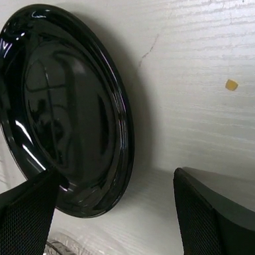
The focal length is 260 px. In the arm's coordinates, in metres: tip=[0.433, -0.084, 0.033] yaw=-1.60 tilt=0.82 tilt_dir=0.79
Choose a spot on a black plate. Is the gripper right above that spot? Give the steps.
Black plate: pixel (57, 109)
Going straight down, the gripper lands at: (122, 168)
Gap right in the image: about -0.067 m
Gap up in the image: about 0.024 m
Image right, in the arm's axes = (cos(yaw), sin(yaw)) = (cos(-1.60), sin(-1.60)) = (-0.029, -1.000)
Image up, in the arm's axes = (-sin(yaw), cos(yaw)) = (1.000, -0.029)
Move = gap right * image right + gap up * image up = -0.067 * (-0.029, -1.000) + 0.024 * (1.000, -0.029) = (0.026, 0.066) m
Goal = tip + move = (0.433, -0.084) + (0.026, 0.066) = (0.459, -0.018) m
Distance to move = sqrt(0.026^2 + 0.066^2) = 0.071 m
Lined up (within 0.02 m)? 0.071 >= 0.02, so no
